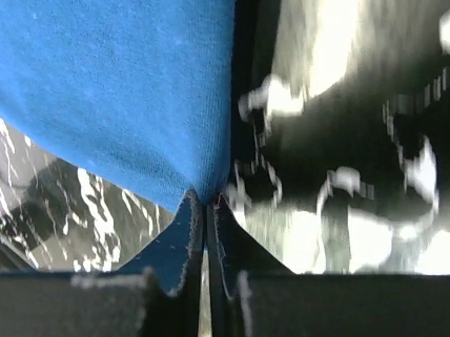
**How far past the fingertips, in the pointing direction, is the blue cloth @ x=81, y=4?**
4.7 cm along the approach axis.

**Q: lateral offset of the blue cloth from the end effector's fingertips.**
It's 4.3 cm to the left.

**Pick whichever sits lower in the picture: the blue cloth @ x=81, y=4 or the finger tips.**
In the picture, the finger tips appear lower than the blue cloth @ x=81, y=4.

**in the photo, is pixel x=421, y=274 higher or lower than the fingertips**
Pixel x=421, y=274 is lower in the photo.

